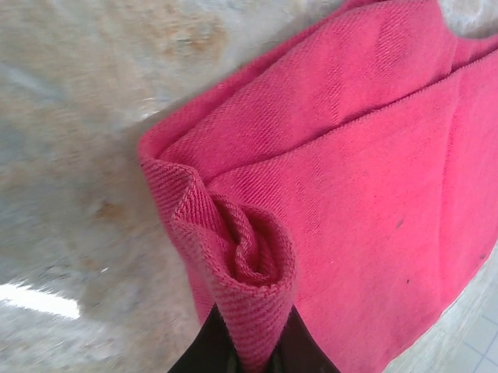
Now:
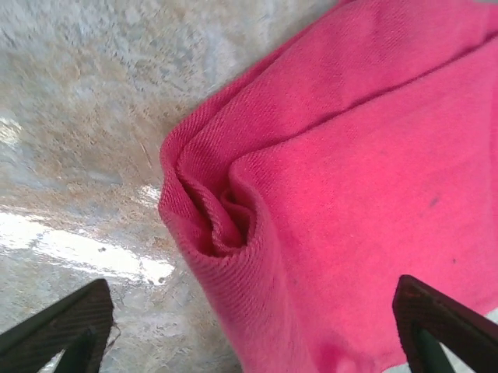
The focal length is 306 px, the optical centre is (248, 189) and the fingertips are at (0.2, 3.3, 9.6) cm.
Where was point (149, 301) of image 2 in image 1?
[78, 303]
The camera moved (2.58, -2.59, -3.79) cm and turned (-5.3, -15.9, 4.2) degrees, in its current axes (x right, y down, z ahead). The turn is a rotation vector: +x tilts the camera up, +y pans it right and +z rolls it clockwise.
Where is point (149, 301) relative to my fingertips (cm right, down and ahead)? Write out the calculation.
Same point in image 1: (78, 303)
Lens distortion: small
With the camera's turn undone = (78, 303) rotated by (5.3, 15.9, -4.2) degrees = (186, 270)
Shift in x = 186 - 149 = 37 px
Pixels from centre = 186 - 248 = -62 px
Depth = (focal length * move right - pixels from centre * move ahead) / shift = (306 * 2.58 - (-62) * (-3.79)) / 37 = (789.48 - 234.98) / 37 = 554.5 / 37 = 15.0 cm
Right of the camera = (x - centre x) * depth / focal length = (149 - 248) * 15.0 / 306 = -4.9 cm
Down from the camera = (y - centre y) * depth / focal length = (301 - 189) * 15.0 / 306 = 5.5 cm
Offset = (right, down, depth) - fingertips = (-4.9, 5.5, 15.0) - (0.2, 3.3, 9.6) = (-5.1, 2.2, 5.4) cm
Between the fingers? no
